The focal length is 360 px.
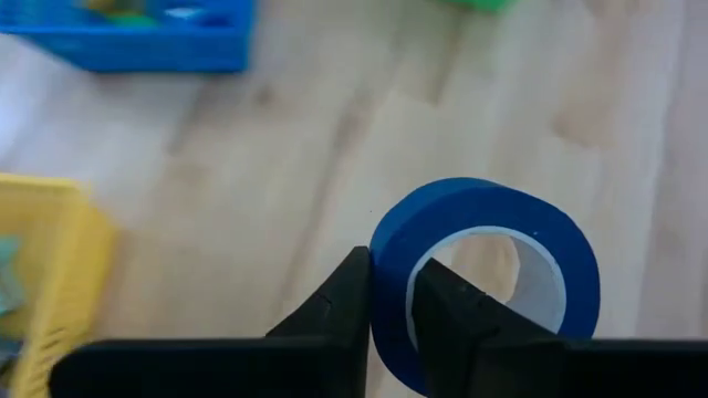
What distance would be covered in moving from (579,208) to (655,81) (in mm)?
166

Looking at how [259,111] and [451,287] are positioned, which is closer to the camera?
[451,287]

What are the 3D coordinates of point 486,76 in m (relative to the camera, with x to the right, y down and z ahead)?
(0.120, -0.117, 0.332)

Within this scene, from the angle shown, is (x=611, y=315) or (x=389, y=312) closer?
(x=389, y=312)

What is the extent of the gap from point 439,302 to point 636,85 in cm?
39.7

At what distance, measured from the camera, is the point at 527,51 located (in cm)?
34.4

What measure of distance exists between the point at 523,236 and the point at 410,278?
0.116 ft

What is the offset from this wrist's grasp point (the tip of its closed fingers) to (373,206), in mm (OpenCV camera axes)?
(3, -16, 182)

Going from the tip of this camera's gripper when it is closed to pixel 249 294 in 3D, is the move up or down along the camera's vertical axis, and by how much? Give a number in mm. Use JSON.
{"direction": "down", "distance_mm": 50}

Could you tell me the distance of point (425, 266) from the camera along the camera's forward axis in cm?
9.2

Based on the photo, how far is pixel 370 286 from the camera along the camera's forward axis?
85 mm

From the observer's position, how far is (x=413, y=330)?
93 millimetres

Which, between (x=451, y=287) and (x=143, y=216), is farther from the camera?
(x=143, y=216)

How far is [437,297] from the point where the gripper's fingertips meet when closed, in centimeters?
3.5

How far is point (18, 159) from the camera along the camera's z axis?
0.27 m

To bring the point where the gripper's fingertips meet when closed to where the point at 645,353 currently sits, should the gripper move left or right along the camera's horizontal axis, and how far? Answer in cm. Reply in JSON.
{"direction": "right", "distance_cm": 1.8}

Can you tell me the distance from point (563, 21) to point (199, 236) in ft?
1.31

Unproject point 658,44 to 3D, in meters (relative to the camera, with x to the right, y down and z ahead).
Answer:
(0.308, -0.161, 0.362)

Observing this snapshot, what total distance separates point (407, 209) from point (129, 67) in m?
0.28

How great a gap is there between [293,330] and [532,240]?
7.4 centimetres

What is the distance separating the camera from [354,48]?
1.072ft

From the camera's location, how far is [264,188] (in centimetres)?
28.7

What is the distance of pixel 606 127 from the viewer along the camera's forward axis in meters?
0.33

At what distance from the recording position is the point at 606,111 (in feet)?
1.10

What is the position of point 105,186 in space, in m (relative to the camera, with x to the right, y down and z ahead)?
(-0.194, -0.012, 0.274)
